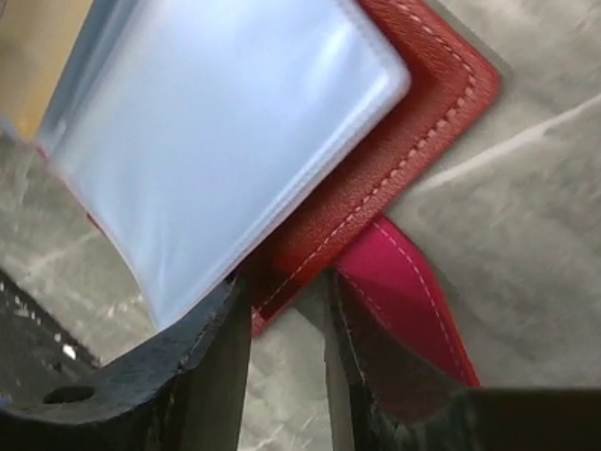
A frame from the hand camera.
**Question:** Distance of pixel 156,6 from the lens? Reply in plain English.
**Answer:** The depth of pixel 156,6 is 5.1 in.

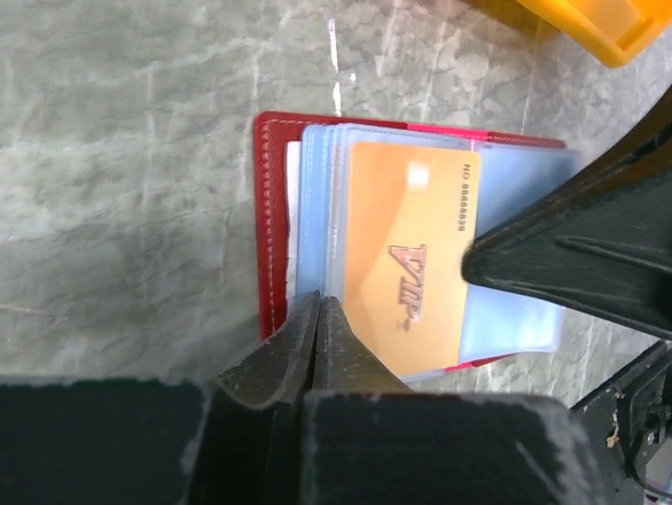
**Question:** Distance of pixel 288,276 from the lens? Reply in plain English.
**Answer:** The depth of pixel 288,276 is 5.9 in.

